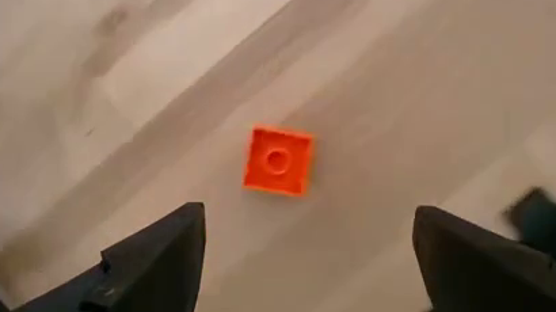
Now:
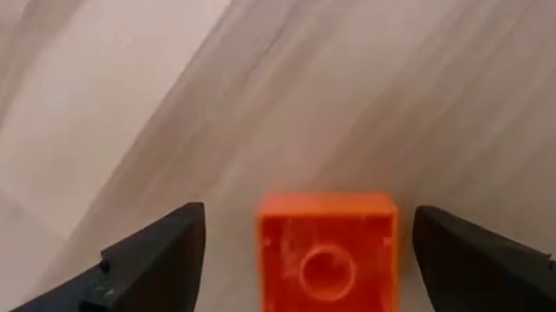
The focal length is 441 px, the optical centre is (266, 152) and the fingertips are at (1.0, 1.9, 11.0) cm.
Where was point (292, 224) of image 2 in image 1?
[266, 135]
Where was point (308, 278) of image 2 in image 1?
[269, 161]
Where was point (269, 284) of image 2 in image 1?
[251, 160]
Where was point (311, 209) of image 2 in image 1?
[277, 130]
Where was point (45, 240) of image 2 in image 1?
[126, 128]
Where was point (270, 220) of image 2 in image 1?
[256, 131]
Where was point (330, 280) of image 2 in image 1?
[278, 163]
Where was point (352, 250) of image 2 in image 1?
[291, 151]
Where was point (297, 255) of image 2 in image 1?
[266, 150]
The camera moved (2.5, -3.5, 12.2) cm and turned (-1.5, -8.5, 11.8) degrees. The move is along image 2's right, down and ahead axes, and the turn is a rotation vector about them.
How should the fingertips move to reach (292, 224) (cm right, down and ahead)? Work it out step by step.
Match in image 1: (266, 135)
Lens distortion: small
Without the rotation = (266, 135) rotated by (1.5, 8.5, -11.8) degrees = (327, 117)
Disparity in y = 117 - 224 = -107 px
Pixels from centre = 117 - 152 = -35 px
Depth = (focal length × move down - pixels from centre × move ahead) / disparity = (441 × (-3.5) - (-35) × 12.2) / (-107) = (-1543.5 - (-427)) / (-107) = -1116.5 / (-107) = 10.4 cm
Right of the camera = (x - centre x) × depth / focal length = (292 - 266) × 10.4 / 441 = 0.6 cm
Down from the camera = (y - centre y) × depth / focal length = (224 - 152) × 10.4 / 441 = 1.7 cm
From the fingertips = (right, down, depth) - fingertips = (0.6, 1.7, 10.4) - (1.0, 1.9, 11.0) = (-0.4, -0.2, -0.6) cm
Would closing now pinch that exact spot? yes
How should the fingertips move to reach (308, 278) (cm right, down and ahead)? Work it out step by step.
Match in image 1: (269, 161)
Lens distortion: small
Without the rotation = (269, 161) rotated by (1.5, 8.5, -11.8) degrees = (335, 142)
Disparity in y = 142 - 278 = -136 px
Pixels from centre = 142 - 152 = -10 px
Depth = (focal length × move down - pixels from centre × move ahead) / disparity = (441 × (-3.5) - (-10) × 12.2) / (-136) = (-1543.5 - (-122)) / (-136) = -1421.5 / (-136) = 10.5 cm
Right of the camera = (x - centre x) × depth / focal length = (308 - 266) × 10.5 / 441 = 1.0 cm
Down from the camera = (y - centre y) × depth / focal length = (278 - 152) × 10.5 / 441 = 3.0 cm
From the fingertips = (right, down, depth) - fingertips = (1.0, 3.0, 10.5) - (1.0, 1.9, 11.0) = (0.0, 1.1, -0.5) cm
Would closing now pinch that exact spot? yes
